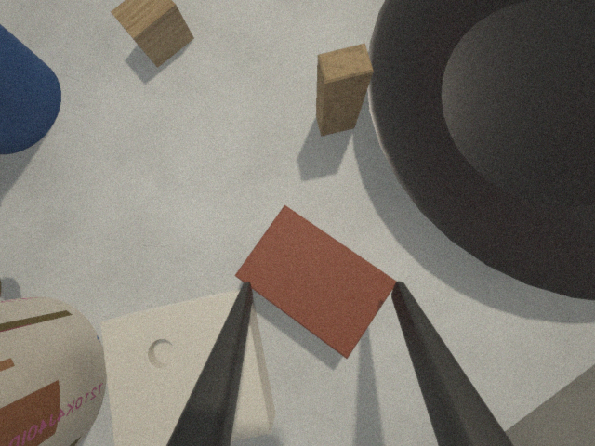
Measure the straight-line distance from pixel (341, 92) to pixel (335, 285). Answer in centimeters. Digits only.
9
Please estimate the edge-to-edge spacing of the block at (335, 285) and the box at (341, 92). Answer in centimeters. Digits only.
5
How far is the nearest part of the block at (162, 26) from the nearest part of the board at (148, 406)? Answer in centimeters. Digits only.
15
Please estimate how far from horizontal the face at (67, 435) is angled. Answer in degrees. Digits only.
89
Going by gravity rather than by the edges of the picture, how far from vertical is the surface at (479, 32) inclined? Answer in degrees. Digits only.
90
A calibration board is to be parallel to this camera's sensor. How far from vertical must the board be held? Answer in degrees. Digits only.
82
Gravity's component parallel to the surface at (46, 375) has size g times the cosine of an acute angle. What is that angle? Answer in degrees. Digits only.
1
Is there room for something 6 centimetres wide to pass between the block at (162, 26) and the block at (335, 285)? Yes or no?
Yes.
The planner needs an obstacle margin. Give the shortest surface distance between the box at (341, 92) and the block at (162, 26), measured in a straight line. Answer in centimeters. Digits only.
10
